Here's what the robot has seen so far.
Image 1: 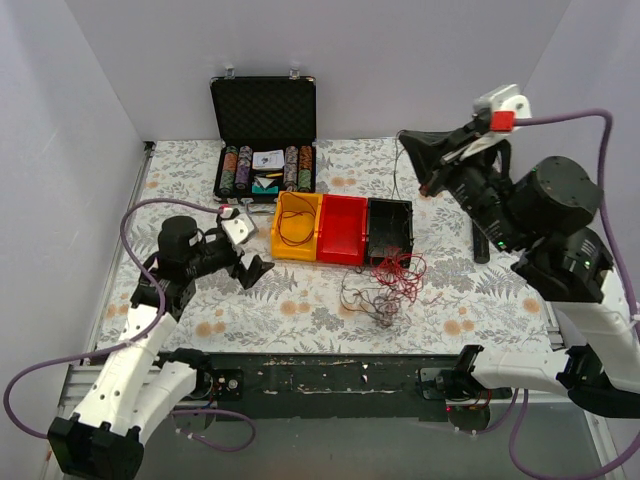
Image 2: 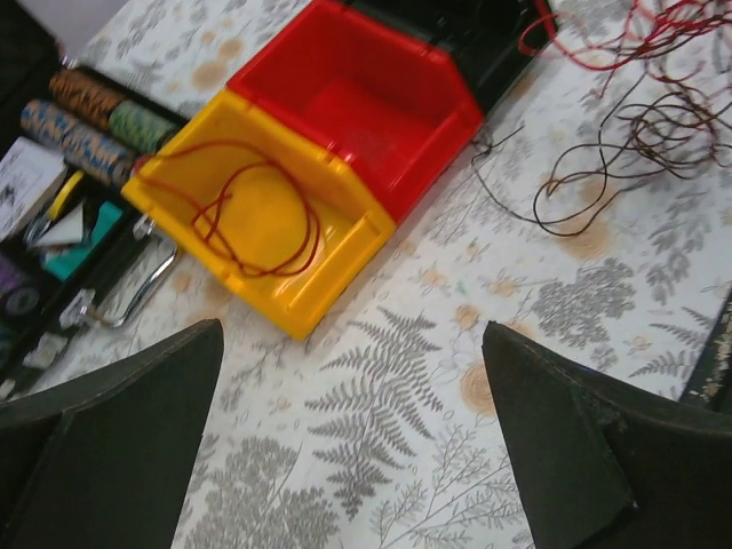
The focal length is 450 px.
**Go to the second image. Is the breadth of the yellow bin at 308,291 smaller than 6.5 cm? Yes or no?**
No.

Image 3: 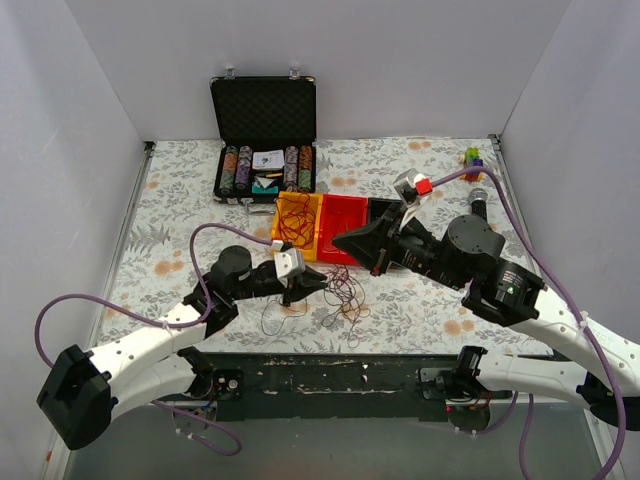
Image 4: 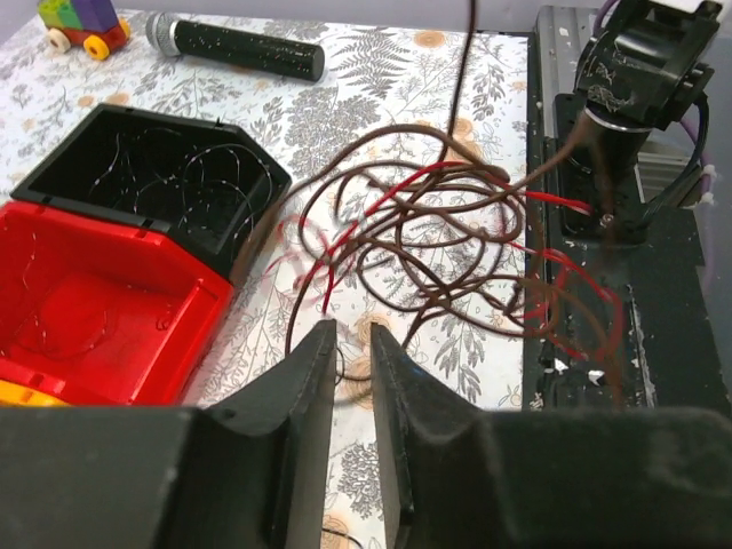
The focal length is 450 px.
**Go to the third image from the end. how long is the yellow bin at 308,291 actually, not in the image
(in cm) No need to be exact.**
18

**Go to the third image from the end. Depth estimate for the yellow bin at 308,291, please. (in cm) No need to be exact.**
34

